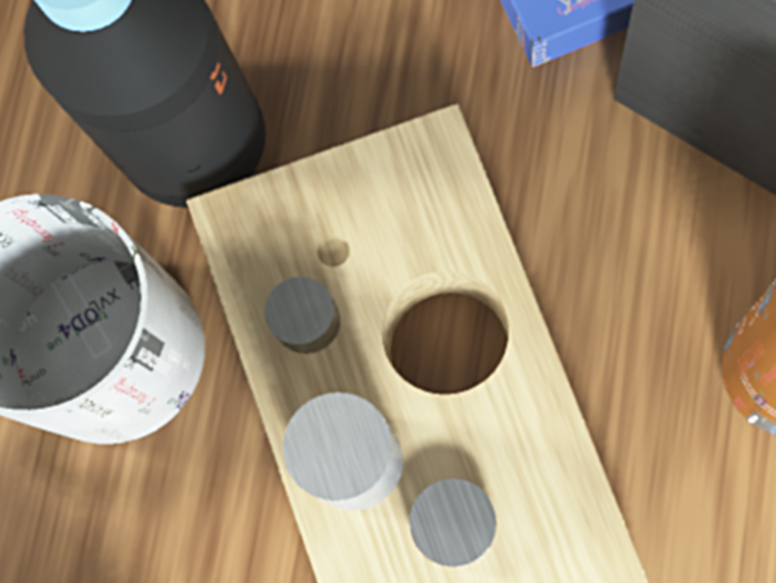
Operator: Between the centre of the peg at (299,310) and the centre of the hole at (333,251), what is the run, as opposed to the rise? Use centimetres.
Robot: 3
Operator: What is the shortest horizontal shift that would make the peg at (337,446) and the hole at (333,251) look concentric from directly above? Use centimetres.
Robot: 8
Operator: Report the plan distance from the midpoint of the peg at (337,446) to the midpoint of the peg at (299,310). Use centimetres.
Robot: 6
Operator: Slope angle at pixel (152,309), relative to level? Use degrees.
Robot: 88
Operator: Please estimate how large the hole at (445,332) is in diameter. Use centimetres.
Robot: 5
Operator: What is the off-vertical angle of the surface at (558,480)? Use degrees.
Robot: 90
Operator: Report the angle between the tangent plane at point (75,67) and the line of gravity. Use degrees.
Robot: 34
